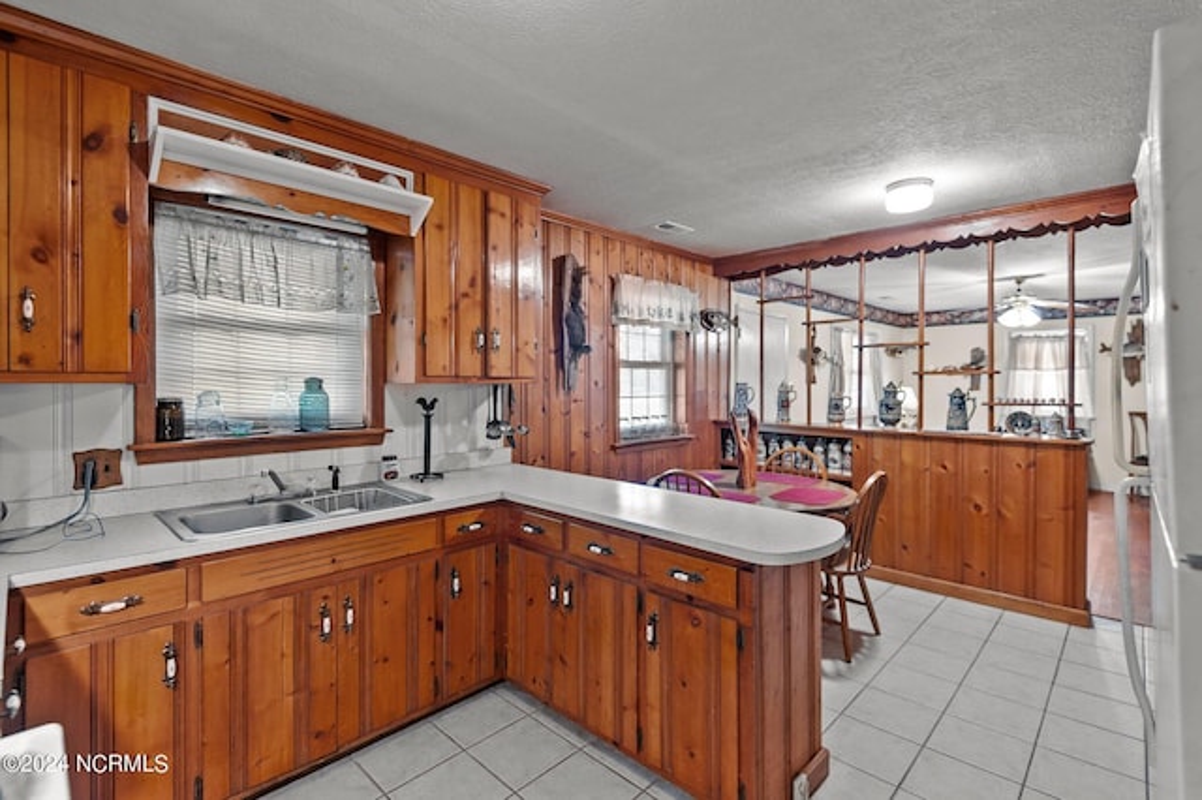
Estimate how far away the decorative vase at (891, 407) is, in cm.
441.0
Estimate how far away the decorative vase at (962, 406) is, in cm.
415.6
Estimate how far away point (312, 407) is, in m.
2.740
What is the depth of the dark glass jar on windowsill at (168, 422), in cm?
229.5
